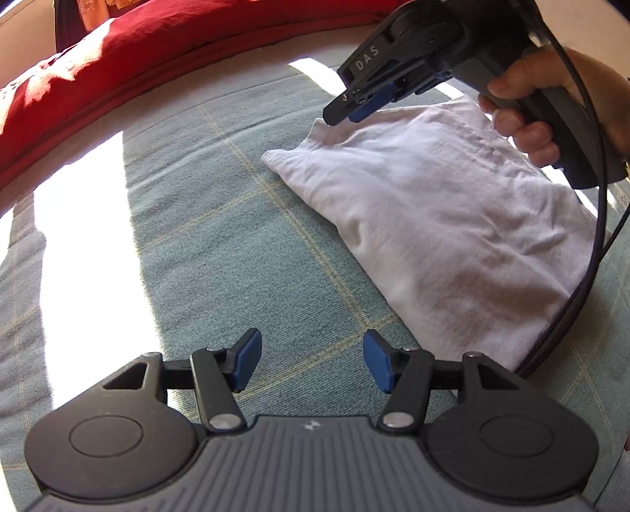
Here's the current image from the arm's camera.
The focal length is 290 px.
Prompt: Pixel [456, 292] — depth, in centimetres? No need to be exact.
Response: 20 cm

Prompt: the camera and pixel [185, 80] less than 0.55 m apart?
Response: yes

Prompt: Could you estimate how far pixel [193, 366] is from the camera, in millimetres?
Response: 87 mm

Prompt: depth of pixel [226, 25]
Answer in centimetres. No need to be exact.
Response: 39 cm

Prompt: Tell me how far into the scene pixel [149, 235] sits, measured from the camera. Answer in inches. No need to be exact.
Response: 9 in

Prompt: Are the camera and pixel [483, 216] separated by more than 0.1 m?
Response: yes

